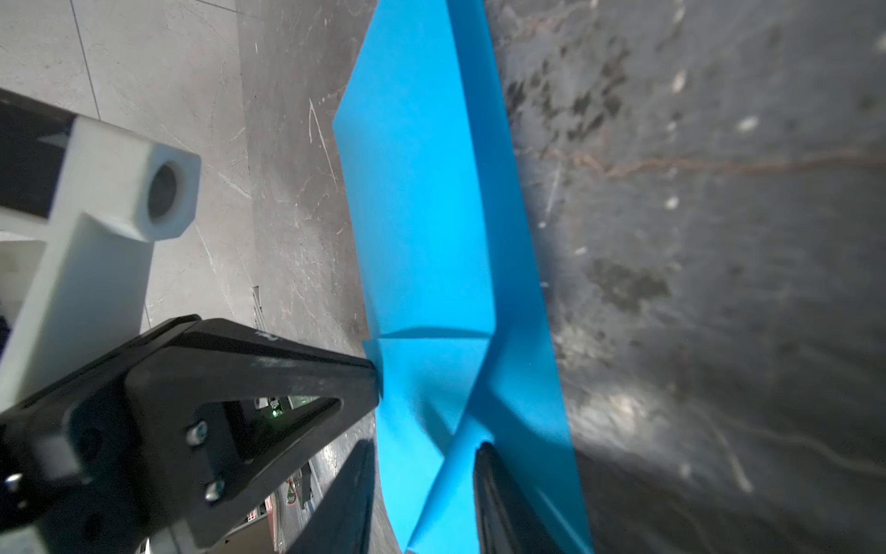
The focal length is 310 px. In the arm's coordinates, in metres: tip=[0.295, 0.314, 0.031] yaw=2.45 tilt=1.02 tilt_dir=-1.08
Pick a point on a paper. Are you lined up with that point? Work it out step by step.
Paper: pixel (431, 240)
Where the gripper would land if lowered vertically: (452, 439)
Error right in the image: about -0.009 m
Error up in the image: about 0.060 m
Image right, in the arm's axes = (cos(yaw), sin(yaw)) = (cos(2.45), sin(2.45)) = (-0.770, 0.638)
Image up, in the arm's axes = (-sin(yaw), cos(yaw)) = (-0.638, -0.770)
Move = error right * image right + error up * image up = -0.009 * (-0.770, 0.638) + 0.060 * (-0.638, -0.770) = (-0.031, -0.052) m
New position = tip + move = (0.295, 0.314) + (-0.031, -0.052) = (0.264, 0.262) m
Distance to move = sqrt((-0.031)^2 + (-0.052)^2) = 0.061 m
Lined up (within 0.02 m)? 0.061 >= 0.02, so no
